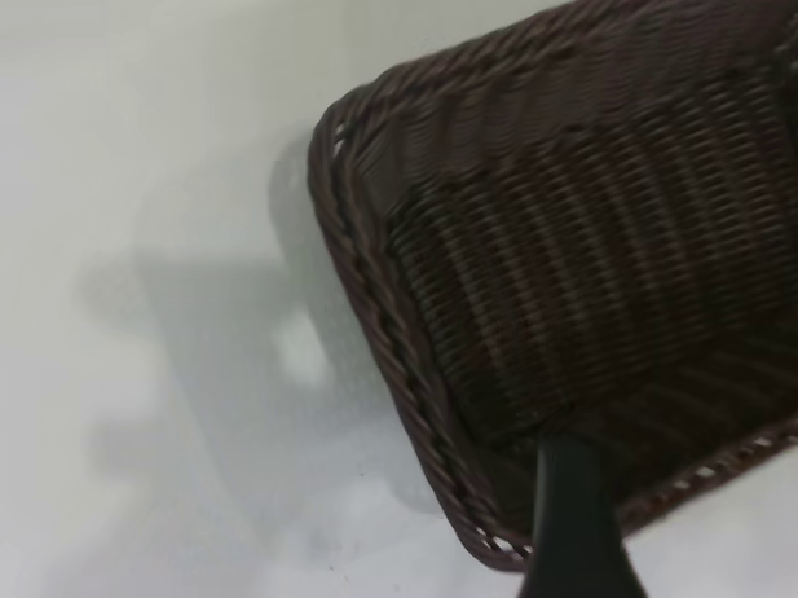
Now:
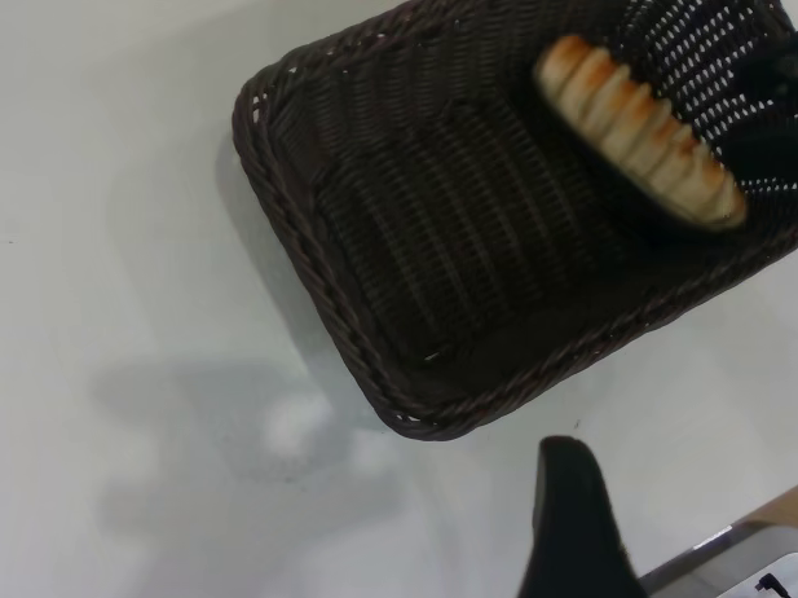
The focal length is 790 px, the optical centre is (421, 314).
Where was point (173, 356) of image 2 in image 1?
[201, 416]
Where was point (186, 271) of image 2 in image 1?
[224, 312]
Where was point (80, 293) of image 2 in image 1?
[94, 332]
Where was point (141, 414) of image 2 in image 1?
[158, 485]
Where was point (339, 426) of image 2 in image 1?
[392, 509]
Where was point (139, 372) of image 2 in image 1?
[158, 433]
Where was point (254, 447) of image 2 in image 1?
[289, 530]
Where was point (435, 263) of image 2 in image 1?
[522, 323]
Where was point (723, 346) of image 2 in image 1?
out of view
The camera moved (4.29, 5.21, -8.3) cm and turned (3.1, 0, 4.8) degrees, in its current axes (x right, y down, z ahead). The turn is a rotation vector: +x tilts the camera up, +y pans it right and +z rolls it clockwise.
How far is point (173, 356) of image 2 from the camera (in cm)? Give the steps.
In image 1: (201, 416)
Lens distortion: small
With the camera's turn undone = (201, 416) rotated by (-3.1, 0, -4.8) degrees = (210, 478)
Shift in y = 478 − 356 = 122 px
Pixels from centre = 478 − 314 = 164 px
Depth = (focal length × move down − pixels from centre × move ahead) ÷ shift = (790 × 5.21 − 164 × (-8.3)) ÷ 122 = (4115.9 − (-1361.2)) ÷ 122 = 5477.1 ÷ 122 = 44.9 cm
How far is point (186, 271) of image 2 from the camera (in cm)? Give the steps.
In image 1: (224, 312)
Lens distortion: small
With the camera's turn undone = (224, 312) rotated by (-3.1, 0, -4.8) degrees = (226, 371)
Shift in y = 371 − 271 = 100 px
Pixels from centre = 371 − 314 = 57 px
Depth = (focal length × move down − pixels from centre × move ahead) ÷ shift = (790 × 5.21 − 57 × (-8.3)) ÷ 100 = (4115.9 − (-473.1)) ÷ 100 = 4589 ÷ 100 = 45.9 cm
